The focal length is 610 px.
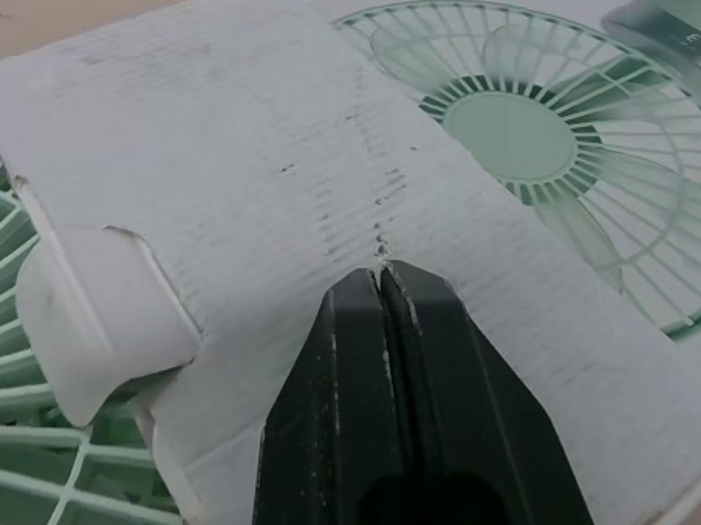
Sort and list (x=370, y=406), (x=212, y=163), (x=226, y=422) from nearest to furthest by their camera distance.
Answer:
(x=370, y=406) < (x=226, y=422) < (x=212, y=163)

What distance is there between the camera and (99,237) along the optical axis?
0.098m

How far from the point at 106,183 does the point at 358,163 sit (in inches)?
1.85

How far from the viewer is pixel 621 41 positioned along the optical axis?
6.16 inches

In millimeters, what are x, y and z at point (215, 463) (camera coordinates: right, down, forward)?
(-19, 28, 85)

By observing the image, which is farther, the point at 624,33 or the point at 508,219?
the point at 624,33

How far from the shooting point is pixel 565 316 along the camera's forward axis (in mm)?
106

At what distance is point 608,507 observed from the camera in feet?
0.289

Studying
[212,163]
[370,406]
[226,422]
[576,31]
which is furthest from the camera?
[576,31]

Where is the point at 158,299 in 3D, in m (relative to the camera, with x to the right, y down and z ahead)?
(-0.030, 0.006, 0.095)

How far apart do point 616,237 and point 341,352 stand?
7.4 centimetres

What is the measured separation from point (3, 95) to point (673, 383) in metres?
0.135

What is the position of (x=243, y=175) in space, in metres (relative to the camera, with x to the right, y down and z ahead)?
(-0.020, -0.016, 0.114)

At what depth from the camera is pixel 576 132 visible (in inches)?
5.41

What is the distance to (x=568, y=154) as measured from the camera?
5.27 inches

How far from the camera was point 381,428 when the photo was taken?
0.210 ft

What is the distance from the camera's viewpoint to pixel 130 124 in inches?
4.67

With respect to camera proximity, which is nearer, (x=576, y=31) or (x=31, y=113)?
(x=31, y=113)

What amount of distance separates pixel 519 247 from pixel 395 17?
0.079 m

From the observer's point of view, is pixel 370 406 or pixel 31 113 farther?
pixel 31 113

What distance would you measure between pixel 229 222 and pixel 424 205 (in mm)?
37

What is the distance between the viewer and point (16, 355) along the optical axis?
96mm
